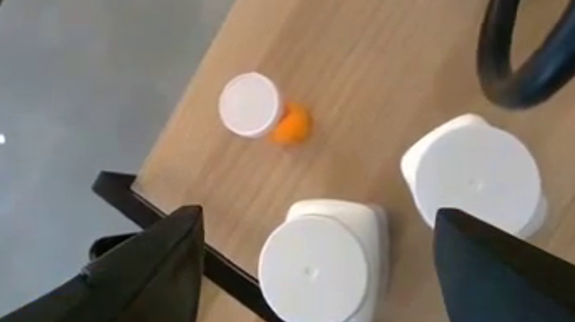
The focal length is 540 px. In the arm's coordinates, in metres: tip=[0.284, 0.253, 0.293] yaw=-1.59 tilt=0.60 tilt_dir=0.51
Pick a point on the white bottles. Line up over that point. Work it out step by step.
White bottles: at (321, 264)
Spot straight below the gripper: (412, 230)
Offset right in the picture ≈ -0.022 m
Offset up in the picture ≈ -0.010 m
Picture right, in the arm's axes = (cos(yaw), sin(yaw)) = (cos(-1.59), sin(-1.59)) = (-0.019, -1.000)
Picture up, in the arm's axes = (-sin(yaw), cos(yaw)) = (1.000, -0.019)
Move = offset right * picture right + offset up * picture up = -0.022 * (-0.019, -1.000) + (-0.010) * (1.000, -0.019) = (-0.010, 0.022) m
Target = tip + move = (0.284, 0.253) + (-0.010, 0.022) = (0.274, 0.275) m
Distance to move = sqrt((-0.010)^2 + 0.022^2) = 0.024 m
Lined up to begin with (within 0.02 m)? 0.024 >= 0.02, so no
